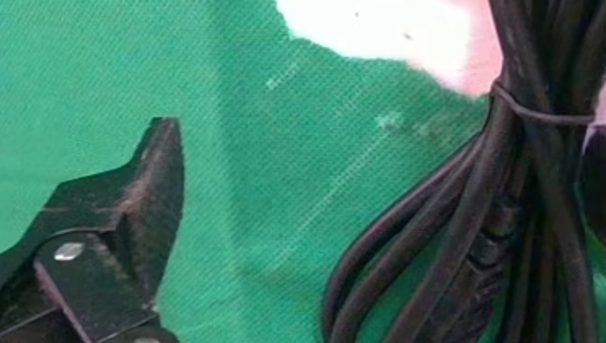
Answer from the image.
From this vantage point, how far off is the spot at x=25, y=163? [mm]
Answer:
210 mm
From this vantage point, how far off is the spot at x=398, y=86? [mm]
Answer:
160 mm
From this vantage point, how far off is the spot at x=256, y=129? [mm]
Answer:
177 mm
